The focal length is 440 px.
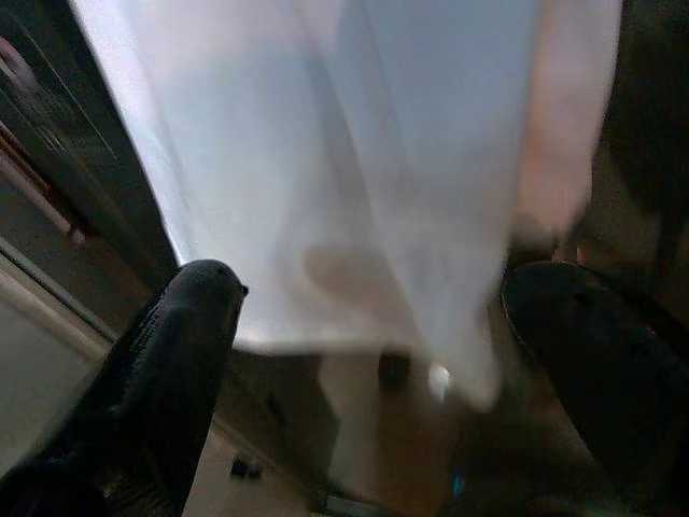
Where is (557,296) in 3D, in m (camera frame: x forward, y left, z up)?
(0.085, -0.042, -0.009)

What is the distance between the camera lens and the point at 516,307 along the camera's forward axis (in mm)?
100

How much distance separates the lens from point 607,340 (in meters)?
0.07

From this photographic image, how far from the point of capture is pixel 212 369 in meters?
0.08

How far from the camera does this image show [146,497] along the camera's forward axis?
2.34 inches

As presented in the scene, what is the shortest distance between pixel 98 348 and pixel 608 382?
0.30m

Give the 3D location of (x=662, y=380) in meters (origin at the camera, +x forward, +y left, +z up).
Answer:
(0.063, -0.047, -0.019)

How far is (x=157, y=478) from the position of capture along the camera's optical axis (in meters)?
0.06

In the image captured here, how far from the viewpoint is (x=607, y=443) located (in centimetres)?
7.4

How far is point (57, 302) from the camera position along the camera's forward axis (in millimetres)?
255

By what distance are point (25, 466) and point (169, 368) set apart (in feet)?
0.07

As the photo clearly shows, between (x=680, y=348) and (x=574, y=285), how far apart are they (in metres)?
0.02

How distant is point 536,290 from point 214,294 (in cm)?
6.8

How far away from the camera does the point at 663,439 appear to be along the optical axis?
0.06 m

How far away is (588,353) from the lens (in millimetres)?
75

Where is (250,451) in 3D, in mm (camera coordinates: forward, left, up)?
(489, 106, -226)
